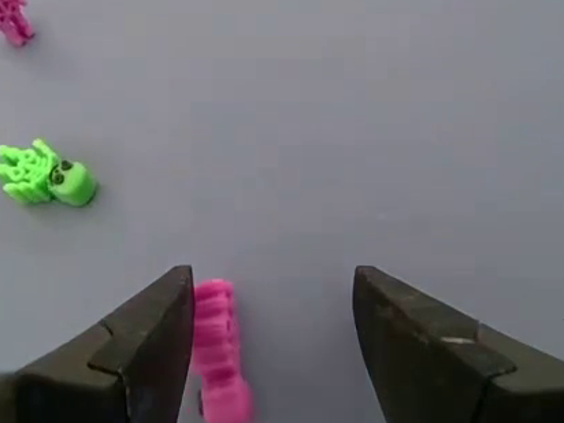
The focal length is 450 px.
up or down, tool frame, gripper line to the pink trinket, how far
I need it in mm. Shift 13 mm down to line up.
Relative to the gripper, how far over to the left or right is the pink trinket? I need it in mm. Best guess: 13 mm to the left.
